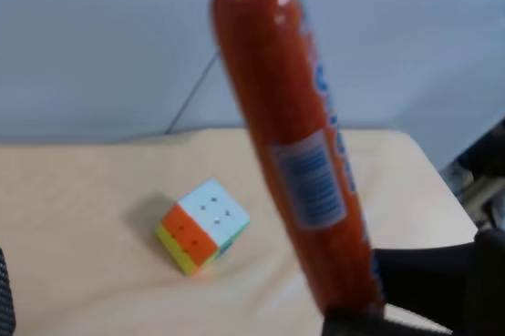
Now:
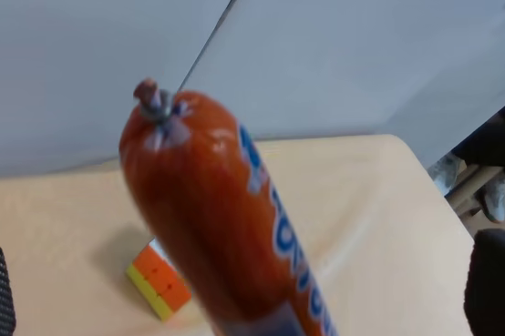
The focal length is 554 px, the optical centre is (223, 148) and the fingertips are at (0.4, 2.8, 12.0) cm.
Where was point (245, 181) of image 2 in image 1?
[298, 23]
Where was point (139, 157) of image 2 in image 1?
[228, 6]
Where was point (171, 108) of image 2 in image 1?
out of view
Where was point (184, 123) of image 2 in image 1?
out of view
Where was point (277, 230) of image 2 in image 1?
[316, 73]
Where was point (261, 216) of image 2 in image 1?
[306, 53]
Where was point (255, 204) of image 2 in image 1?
[303, 42]
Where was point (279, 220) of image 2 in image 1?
[317, 66]
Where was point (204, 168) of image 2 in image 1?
[272, 8]
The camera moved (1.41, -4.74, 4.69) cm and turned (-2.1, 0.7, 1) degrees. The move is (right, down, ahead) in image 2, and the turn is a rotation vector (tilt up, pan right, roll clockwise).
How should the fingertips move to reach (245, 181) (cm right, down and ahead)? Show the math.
Same point in image 1: (298, 23)
Lens distortion: small
Without the rotation = (298, 23) rotated by (2.1, -0.7, -1) degrees = (289, 0)
Disparity in y = 0 − 181 = -181 px
Pixels from centre = 0 − 148 = -148 px
Depth = (focal length × move down − pixels from centre × move ahead) ÷ disparity = (554 × (-4.74) − (-148) × 4.69) ÷ (-181) = (-2625.96 − (-694.12)) ÷ (-181) = -1931.84 ÷ (-181) = 10.7 cm
Right of the camera = (x − centre x) × depth ÷ focal length = (245 − 223) × 10.7 ÷ 554 = 0.4 cm
Down from the camera = (y − centre y) × depth ÷ focal length = (181 − 148) × 10.7 ÷ 554 = 0.6 cm
From the fingertips = (right, down, depth) − fingertips = (0.4, 0.6, 10.7) − (0.4, 2.8, 12.0) = (0.0, -2.2, -1.3) cm
Would closing now pinch that exact spot? no
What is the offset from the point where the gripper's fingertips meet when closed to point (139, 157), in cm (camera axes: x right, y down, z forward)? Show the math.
Same point in image 1: (228, 6)
Lens distortion: small
Without the rotation = (228, 6) rotated by (2.1, -0.7, -1) degrees = (219, -16)
Disparity in y = -16 − 157 = -173 px
Pixels from centre = -16 − 148 = -164 px
Depth = (focal length × move down − pixels from centre × move ahead) ÷ disparity = (554 × (-4.74) − (-164) × 4.69) ÷ (-173) = (-2625.96 − (-769.16)) ÷ (-173) = -1856.8 ÷ (-173) = 10.7 cm
Right of the camera = (x − centre x) × depth ÷ focal length = (139 − 223) × 10.7 ÷ 554 = -1.6 cm
Down from the camera = (y − centre y) × depth ÷ focal length = (157 − 148) × 10.7 ÷ 554 = 0.2 cm
From the fingertips = (right, down, depth) − fingertips = (-1.6, 0.2, 10.7) − (0.4, 2.8, 12.0) = (-2.0, -2.6, -1.3) cm
Would closing now pinch that exact spot? no
